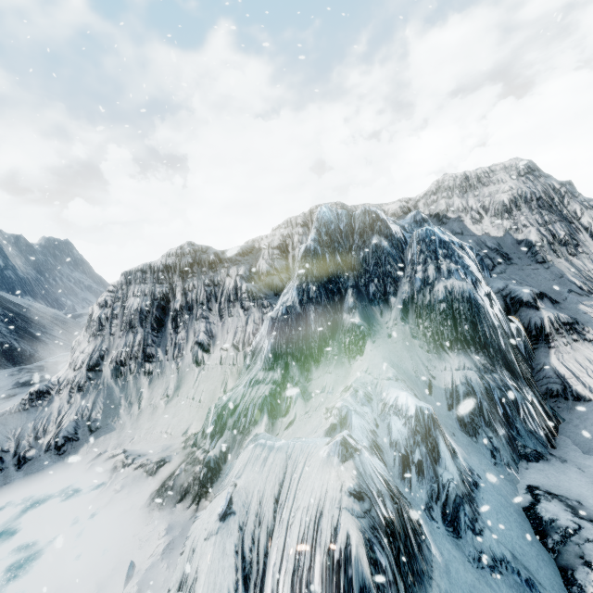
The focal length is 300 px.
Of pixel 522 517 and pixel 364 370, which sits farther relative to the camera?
pixel 364 370

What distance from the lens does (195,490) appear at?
5051 mm

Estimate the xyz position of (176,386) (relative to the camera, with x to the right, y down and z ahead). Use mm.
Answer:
(-3573, 2690, 8828)

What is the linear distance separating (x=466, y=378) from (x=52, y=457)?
9540 millimetres

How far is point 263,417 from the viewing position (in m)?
5.68

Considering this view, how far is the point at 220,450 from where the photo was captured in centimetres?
556

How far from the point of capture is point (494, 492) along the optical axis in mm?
3699

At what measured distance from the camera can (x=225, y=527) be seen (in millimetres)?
3365

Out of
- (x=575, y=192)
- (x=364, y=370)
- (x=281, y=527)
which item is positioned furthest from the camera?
(x=575, y=192)

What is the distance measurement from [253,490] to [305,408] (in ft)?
7.41

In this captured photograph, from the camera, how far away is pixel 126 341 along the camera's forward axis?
9812 mm

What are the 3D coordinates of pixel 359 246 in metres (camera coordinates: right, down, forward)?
(1.88, -1.51, 8.89)

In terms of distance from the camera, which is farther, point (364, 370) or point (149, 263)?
point (149, 263)

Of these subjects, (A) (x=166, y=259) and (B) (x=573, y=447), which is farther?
(A) (x=166, y=259)

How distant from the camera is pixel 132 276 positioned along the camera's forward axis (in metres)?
11.1

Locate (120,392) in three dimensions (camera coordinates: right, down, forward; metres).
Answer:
(-5.26, 2.87, 8.88)

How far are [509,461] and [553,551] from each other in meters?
1.18

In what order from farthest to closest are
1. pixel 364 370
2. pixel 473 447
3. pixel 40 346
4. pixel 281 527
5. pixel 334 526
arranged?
pixel 40 346 → pixel 364 370 → pixel 473 447 → pixel 281 527 → pixel 334 526

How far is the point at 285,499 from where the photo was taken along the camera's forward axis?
3338 millimetres

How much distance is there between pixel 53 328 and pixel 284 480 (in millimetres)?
33968

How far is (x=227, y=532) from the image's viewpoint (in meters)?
3.33

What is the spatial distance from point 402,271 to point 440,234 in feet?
4.43

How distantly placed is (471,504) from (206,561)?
311 centimetres
